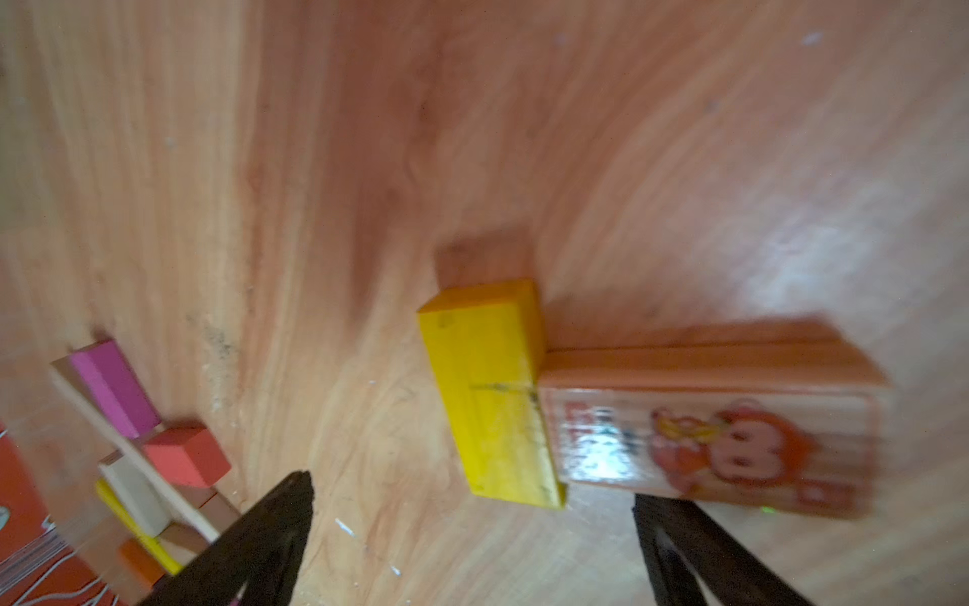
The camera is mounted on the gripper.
Q1. What's the forward offset of the red block at (183, 451) from the fingertips along the tool axis?
A1. Around 2.9 inches forward.

Q2. how do i move the hand so it points straight at the yellow block at (482, 333), left/right and up/down
A2. 0.0 inches to the right and 1.7 inches up to line up with the yellow block at (482, 333).

Q3. Give the along-axis distance from the fingertip plane to the yellow block at (482, 333).
A3. The yellow block at (482, 333): 0.4 inches.

Q4. Before grasping the red block at (183, 451), does the gripper need to go left?
A4. Yes

